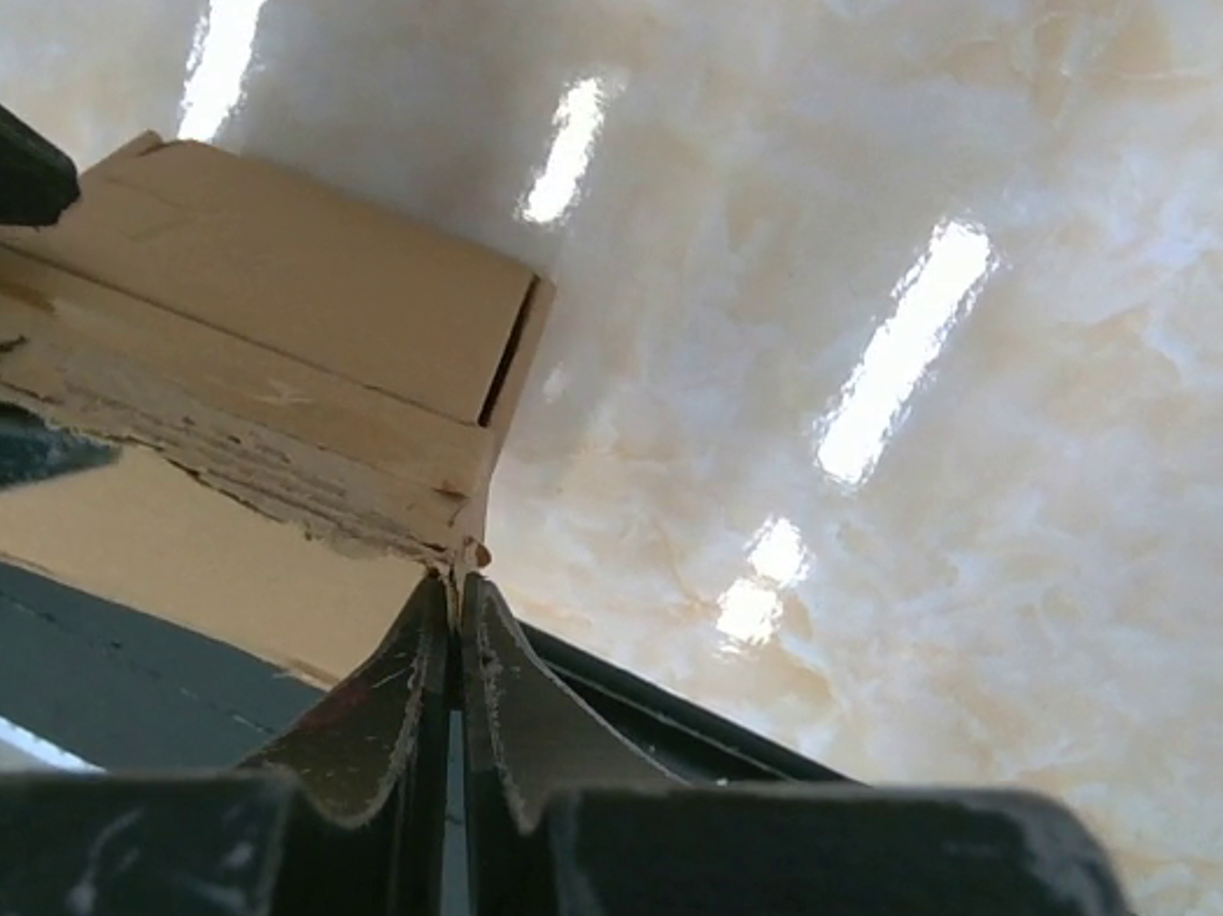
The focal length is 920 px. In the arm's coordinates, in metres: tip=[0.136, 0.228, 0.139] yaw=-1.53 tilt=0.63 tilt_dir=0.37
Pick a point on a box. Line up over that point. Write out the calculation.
Box: at (304, 360)
Spot straight below the gripper: (566, 419)
Offset right in the image ≈ -0.032 m
Offset up in the image ≈ 0.034 m
Image right, in the arm's axes = (cos(yaw), sin(yaw)) = (cos(-1.53), sin(-1.53)) = (0.041, -0.999)
Image up, in the arm's axes = (-sin(yaw), cos(yaw)) = (0.999, 0.041)
Move = offset right × image right + offset up × image up = -0.032 × (0.041, -0.999) + 0.034 × (0.999, 0.041) = (0.033, 0.033) m
Goal = tip + move = (0.136, 0.228) + (0.033, 0.033) = (0.169, 0.261) m
Length of the move = √(0.033² + 0.033²) = 0.047 m
Lined up already (within 0.02 m)? 0.047 ≥ 0.02, so no
